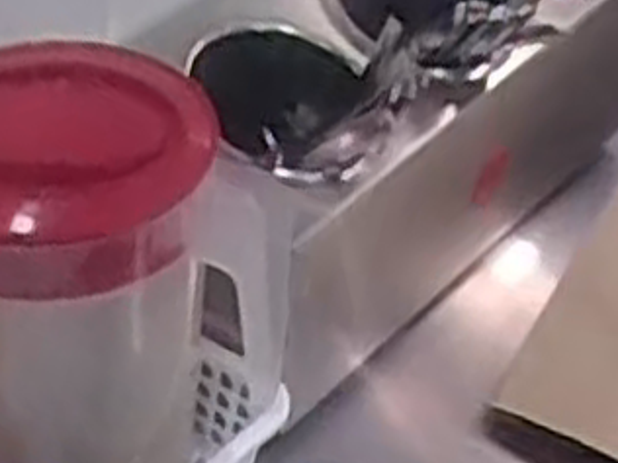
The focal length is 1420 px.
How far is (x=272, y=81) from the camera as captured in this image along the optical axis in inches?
31.13

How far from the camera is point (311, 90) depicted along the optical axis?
0.790m

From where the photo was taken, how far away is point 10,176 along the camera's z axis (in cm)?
55.5

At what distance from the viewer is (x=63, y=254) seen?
0.537 meters

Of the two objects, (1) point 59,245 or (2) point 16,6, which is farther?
(2) point 16,6

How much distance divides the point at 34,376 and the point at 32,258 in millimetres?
114

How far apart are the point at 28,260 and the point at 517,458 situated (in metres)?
0.321

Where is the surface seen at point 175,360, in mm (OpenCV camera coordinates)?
(-67, 64, 705)

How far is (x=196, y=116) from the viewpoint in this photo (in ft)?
2.038

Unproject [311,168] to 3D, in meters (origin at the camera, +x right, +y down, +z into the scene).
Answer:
(0.001, -0.031, 0.711)

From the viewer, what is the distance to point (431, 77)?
770 millimetres

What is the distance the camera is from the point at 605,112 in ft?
3.745

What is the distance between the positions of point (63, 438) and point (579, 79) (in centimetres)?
58.3

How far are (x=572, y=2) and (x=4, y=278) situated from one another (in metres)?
0.426

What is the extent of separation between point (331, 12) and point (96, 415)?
0.256 metres

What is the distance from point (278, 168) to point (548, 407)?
0.640 ft

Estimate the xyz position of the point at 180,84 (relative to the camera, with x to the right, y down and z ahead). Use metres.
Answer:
(-0.056, -0.063, 0.618)

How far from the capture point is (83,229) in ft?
1.755

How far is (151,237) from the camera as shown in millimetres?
561
